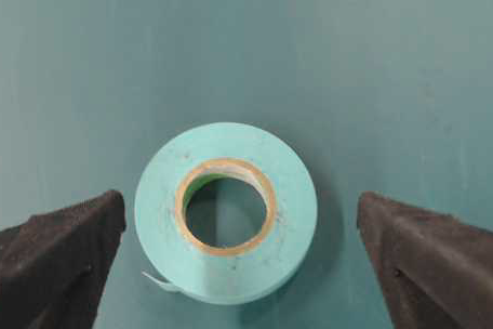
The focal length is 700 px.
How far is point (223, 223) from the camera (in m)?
0.215
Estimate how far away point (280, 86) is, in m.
0.229
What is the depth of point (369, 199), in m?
0.148
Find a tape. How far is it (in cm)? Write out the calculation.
Location: (242, 273)
Edges: (135, 213), (316, 213)
Apparent size = 316 - 135 = 181 px
True size ≈ 5.2 cm
Depth = focal length · true size / apparent size = 700 · 5.2 / 181 = 20.1 cm
